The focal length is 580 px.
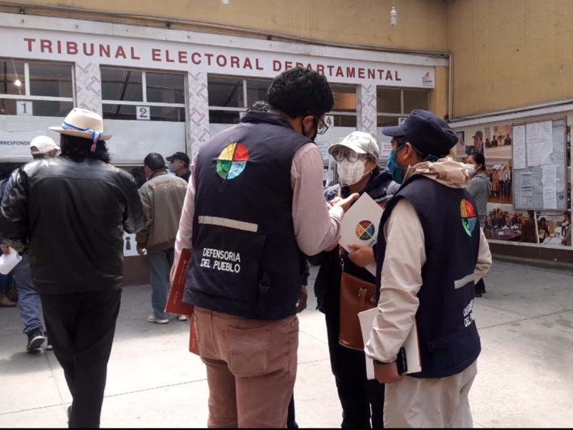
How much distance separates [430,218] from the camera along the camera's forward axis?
2171 mm

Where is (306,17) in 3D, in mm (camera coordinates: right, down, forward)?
(328, -3232, 9426)

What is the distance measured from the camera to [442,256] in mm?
2200

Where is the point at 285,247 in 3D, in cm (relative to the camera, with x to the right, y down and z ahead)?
(0, 12, 217)

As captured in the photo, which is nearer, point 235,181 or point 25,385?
point 235,181

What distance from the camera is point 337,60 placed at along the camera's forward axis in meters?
9.67

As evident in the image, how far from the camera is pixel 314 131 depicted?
244 centimetres

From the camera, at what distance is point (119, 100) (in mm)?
8131

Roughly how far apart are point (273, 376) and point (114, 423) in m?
1.97

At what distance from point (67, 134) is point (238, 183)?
5.24ft

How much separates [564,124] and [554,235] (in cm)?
167

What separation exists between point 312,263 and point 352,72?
23.9 ft

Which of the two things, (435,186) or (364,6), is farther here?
(364,6)

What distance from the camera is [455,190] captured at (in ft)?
7.58

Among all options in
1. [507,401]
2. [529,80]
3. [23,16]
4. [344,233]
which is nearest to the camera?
[344,233]

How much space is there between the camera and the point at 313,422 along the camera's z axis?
367 centimetres

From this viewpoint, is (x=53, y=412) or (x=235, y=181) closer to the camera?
(x=235, y=181)

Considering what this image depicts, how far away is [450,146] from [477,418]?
2092 millimetres

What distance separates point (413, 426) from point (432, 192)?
90cm

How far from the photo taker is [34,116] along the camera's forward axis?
7601 mm

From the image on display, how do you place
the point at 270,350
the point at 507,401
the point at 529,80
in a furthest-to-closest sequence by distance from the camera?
the point at 529,80
the point at 507,401
the point at 270,350

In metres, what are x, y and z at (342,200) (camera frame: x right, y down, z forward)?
(0.29, -0.07, 2.93)

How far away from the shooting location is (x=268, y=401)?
7.08 ft
